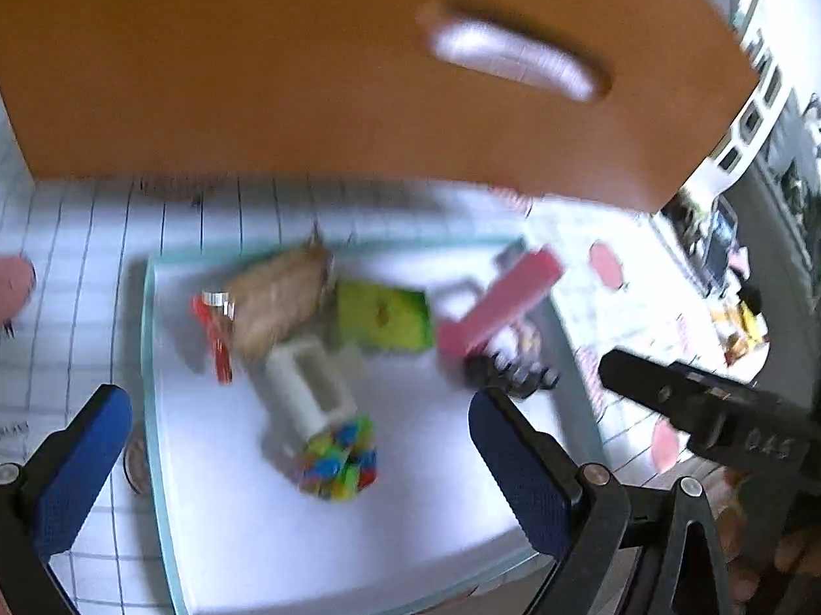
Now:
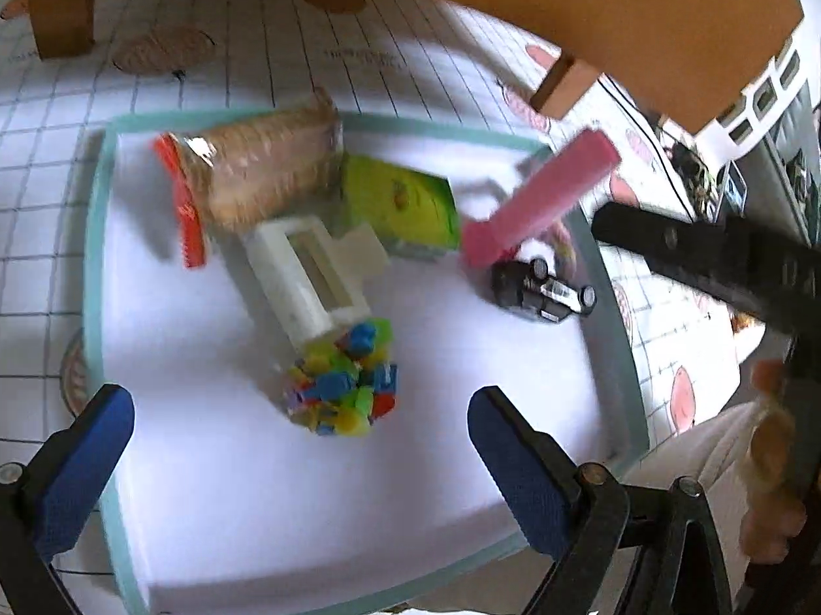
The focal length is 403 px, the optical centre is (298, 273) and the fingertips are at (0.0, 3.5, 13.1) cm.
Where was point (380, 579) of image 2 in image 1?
[376, 605]
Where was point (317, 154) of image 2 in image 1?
[313, 291]
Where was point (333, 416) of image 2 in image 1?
[330, 487]
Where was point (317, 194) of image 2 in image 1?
[316, 318]
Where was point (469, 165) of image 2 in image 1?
[451, 266]
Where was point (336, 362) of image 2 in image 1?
[330, 449]
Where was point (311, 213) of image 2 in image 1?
[312, 335]
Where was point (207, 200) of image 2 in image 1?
[232, 339]
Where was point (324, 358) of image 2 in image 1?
[322, 446]
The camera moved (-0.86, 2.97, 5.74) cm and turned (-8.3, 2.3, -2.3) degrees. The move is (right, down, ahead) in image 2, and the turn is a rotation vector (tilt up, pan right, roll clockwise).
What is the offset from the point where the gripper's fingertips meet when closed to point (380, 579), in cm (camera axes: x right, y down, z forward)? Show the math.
Match in image 1: (376, 605)
Lens distortion: too large to triangulate
Depth ≈ 14.0 cm
Right of the camera ≈ 3.7 cm
Down from the camera ≈ 13.8 cm
Offset = (right, down, depth) - fingertips = (3.7, 13.8, 14.0) - (0.0, 3.5, 13.1) = (3.7, 10.3, 0.9) cm
If I closed now, would that point be between the fingertips? no
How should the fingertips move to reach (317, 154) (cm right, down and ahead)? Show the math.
Match in image 1: (313, 291)
Lens distortion: small
Without the rotation = (313, 291) rotated by (8.3, -2.3, 2.3) degrees = (297, 233)
Shift in y = 233 - 154 = 79 px
Pixels from centre = 233 - 273 = -40 px
Depth = (focal length × move down - pixels from centre × move ahead) / shift = (403 × 2.97 - (-40) × 5.74) / 79 = (1196.91 - (-229.6)) / 79 = 1426.51 / 79 = 18.1 cm
Right of the camera ≈ 0.9 cm
Down from the camera ≈ -5.5 cm
Offset = (right, down, depth) - fingertips = (0.9, -5.5, 18.1) - (0.0, 3.5, 13.1) = (0.9, -9.0, 5.0) cm
If I closed now, would that point be between the fingertips? no
